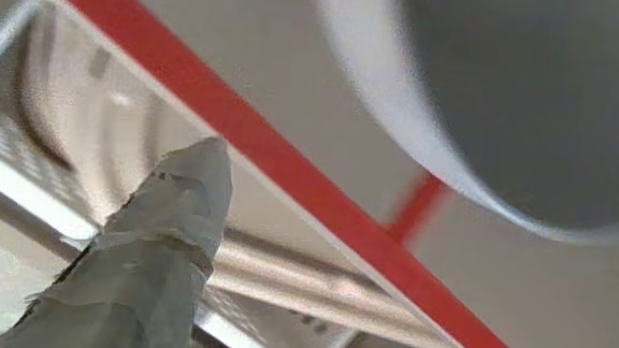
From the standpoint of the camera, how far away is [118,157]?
0.822 ft

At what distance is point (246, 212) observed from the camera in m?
0.267

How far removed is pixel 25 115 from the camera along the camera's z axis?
345mm

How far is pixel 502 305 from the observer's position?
0.208 metres

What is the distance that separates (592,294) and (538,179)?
0.121 metres

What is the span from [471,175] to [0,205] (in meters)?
0.464

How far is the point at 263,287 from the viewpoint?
280 mm

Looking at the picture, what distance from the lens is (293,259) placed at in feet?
0.907

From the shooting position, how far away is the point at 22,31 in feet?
1.092

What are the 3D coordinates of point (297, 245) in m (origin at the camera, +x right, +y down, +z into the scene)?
(-0.004, 0.028, 0.277)

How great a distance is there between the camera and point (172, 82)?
0.149 metres

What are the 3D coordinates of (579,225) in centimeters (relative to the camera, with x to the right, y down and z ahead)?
(5.0, 0.9, 12.3)

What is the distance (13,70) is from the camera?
336 mm

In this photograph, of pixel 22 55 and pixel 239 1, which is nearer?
pixel 239 1

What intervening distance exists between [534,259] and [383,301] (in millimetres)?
99

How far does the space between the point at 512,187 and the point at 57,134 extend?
186 mm

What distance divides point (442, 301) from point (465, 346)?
0.068ft

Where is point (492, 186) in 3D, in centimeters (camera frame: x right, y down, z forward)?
(3.1, 0.2, 11.4)

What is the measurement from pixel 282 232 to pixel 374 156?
107 mm
